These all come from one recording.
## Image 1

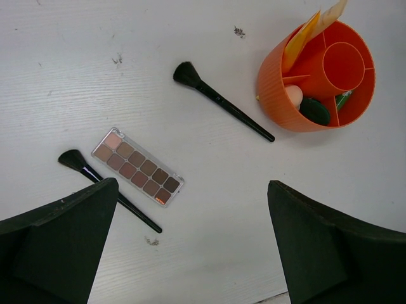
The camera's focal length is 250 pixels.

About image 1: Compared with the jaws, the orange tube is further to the right in the image.
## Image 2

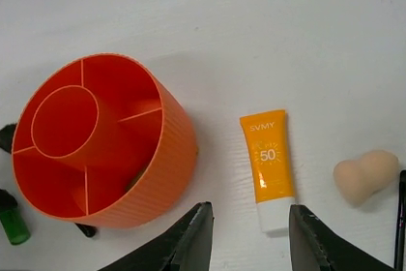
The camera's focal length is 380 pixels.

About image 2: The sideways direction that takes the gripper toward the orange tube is right.
